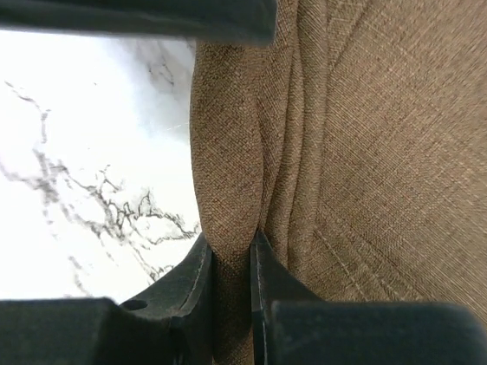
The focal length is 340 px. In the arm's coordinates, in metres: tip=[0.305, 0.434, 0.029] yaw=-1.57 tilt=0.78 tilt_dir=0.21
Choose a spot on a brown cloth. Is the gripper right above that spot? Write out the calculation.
Brown cloth: pixel (363, 139)
Spot straight below the gripper: (240, 234)
Offset right in the image ≈ 0.054 m
Offset up in the image ≈ 0.043 m
Image right, in the arm's axes = (cos(yaw), sin(yaw)) = (cos(-1.57), sin(-1.57)) = (0.001, -1.000)
Image up, in the arm's axes = (-sin(yaw), cos(yaw)) = (1.000, 0.001)
Move = offset right * image right + offset up * image up = 0.054 * (0.001, -1.000) + 0.043 * (1.000, 0.001) = (0.043, -0.054) m
New position = tip + move = (0.305, 0.434) + (0.043, -0.054) = (0.348, 0.380) m
Distance to move = sqrt(0.043^2 + (-0.054)^2) = 0.069 m
Lined up (within 0.02 m)? 0.069 >= 0.02, so no
